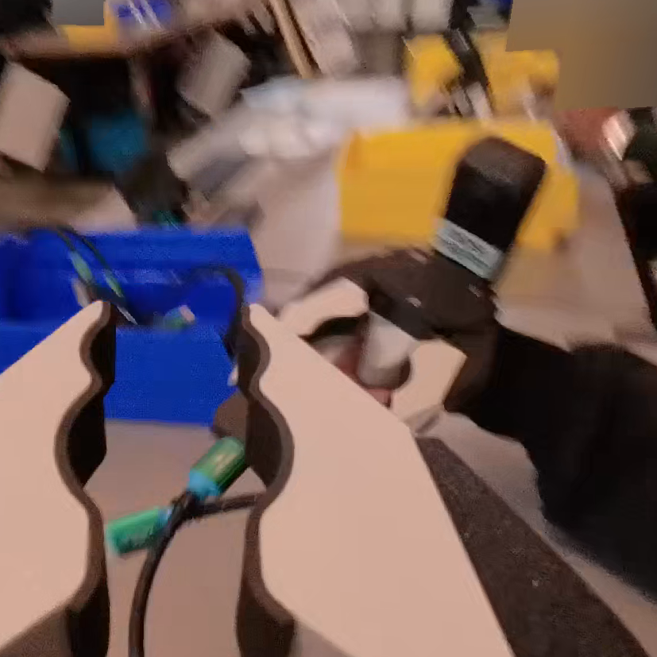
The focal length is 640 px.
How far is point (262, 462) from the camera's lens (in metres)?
0.106

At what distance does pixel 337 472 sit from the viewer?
91mm

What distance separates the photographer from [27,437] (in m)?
0.086

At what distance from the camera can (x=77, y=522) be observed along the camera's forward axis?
0.242ft

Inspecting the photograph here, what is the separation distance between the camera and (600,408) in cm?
44.0

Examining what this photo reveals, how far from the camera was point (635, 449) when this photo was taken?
0.437 meters

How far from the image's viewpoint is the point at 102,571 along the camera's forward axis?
0.228 feet
